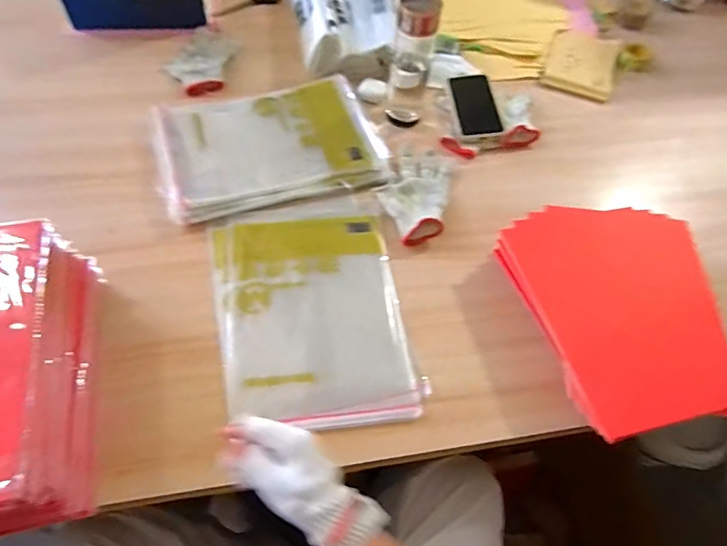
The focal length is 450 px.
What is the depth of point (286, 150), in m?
0.716
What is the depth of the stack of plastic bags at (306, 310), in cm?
60.1
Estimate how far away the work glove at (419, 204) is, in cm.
69.6
